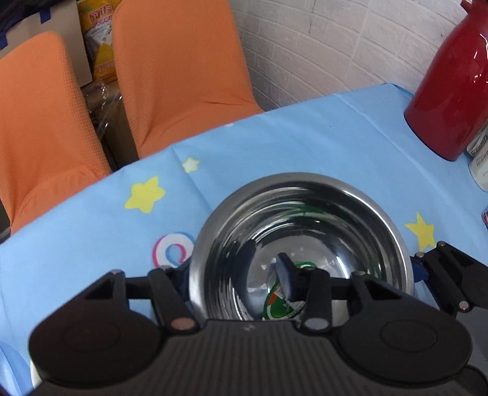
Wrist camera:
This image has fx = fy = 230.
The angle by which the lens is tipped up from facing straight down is 33 degrees.
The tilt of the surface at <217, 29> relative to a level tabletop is 66 degrees.
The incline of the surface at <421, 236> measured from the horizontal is 0 degrees.
